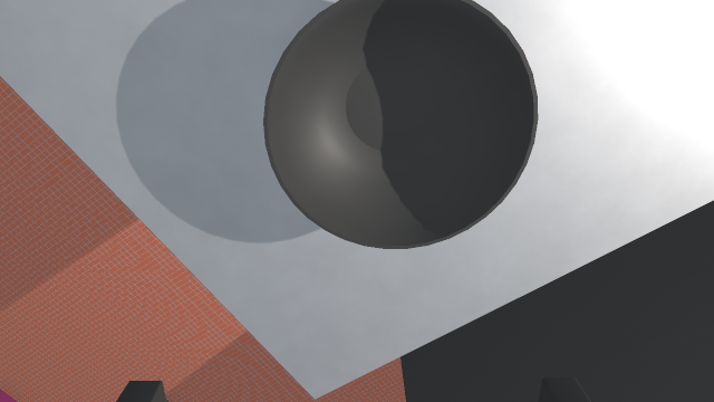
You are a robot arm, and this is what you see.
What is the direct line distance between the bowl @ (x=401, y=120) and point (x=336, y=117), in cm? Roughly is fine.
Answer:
~6 cm
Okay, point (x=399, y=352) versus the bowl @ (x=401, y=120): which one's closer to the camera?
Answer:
The bowl @ (x=401, y=120) is closer to the camera.
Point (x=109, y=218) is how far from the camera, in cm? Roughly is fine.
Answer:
Point (x=109, y=218) sits about 141 cm away.
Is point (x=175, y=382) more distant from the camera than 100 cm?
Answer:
Yes
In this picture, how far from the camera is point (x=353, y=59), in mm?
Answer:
About 401 mm from the camera.
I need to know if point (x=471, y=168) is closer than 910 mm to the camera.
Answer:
Yes
